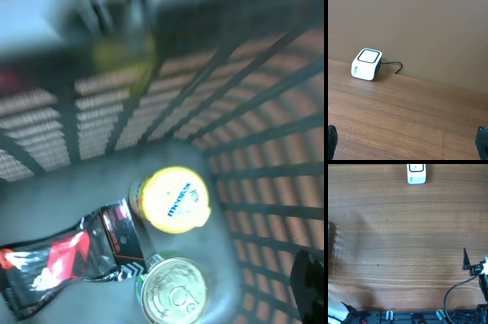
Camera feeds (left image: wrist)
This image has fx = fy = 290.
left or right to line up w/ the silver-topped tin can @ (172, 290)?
right
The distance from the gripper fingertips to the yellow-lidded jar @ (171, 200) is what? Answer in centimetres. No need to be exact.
15
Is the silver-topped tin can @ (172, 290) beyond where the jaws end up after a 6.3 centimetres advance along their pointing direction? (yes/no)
yes
